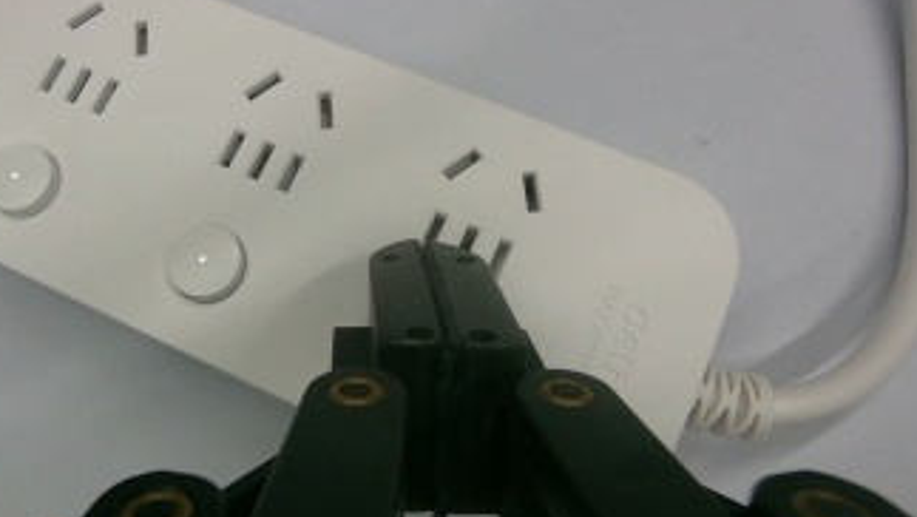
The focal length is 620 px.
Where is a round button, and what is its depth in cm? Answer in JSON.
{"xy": [205, 259], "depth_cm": 11.5}
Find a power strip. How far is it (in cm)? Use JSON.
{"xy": [202, 143], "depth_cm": 12.2}
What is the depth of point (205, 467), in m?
0.14
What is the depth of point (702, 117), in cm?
14.8
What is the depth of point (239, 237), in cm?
11.7
